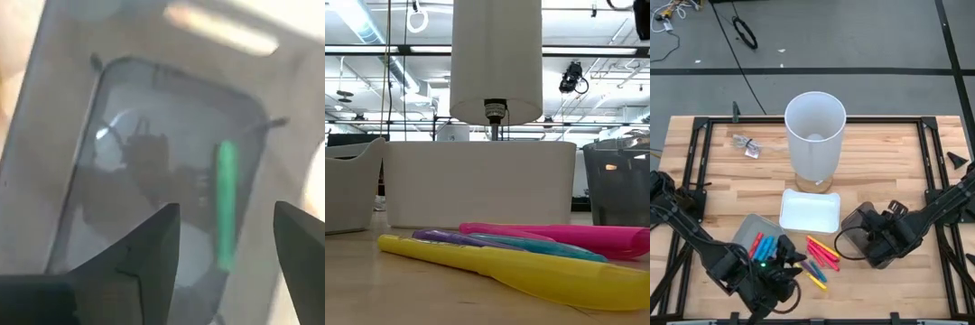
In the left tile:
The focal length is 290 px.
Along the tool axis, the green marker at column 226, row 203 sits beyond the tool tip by 9 cm.
